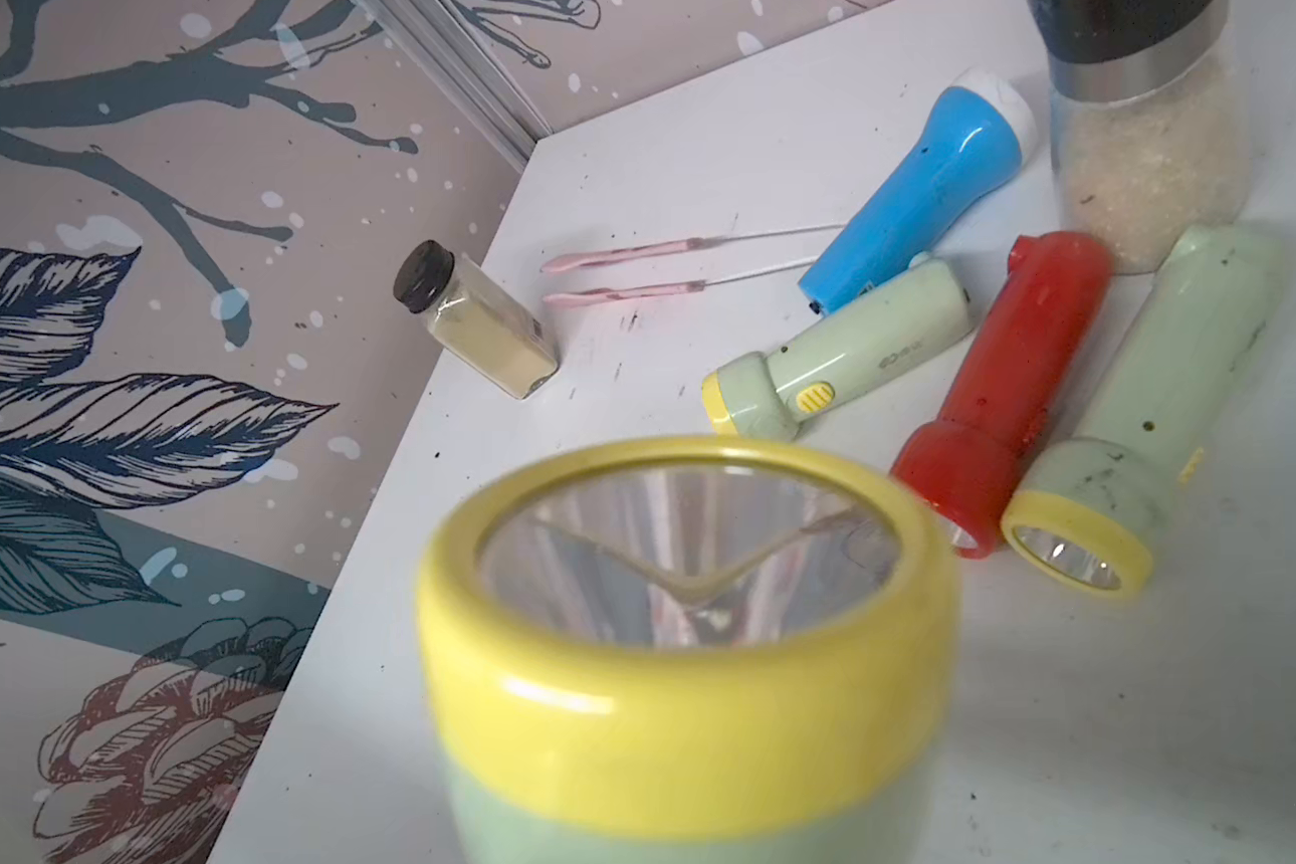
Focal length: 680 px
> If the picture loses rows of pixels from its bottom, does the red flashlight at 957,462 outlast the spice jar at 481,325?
No.
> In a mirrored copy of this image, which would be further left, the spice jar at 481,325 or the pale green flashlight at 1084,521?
The pale green flashlight.
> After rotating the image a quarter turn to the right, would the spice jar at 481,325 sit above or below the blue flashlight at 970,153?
Above.
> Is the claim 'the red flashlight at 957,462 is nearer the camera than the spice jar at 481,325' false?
No.
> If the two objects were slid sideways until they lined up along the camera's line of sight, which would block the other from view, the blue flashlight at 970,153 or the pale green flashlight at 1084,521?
The pale green flashlight.
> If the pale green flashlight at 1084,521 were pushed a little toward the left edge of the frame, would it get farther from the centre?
No.
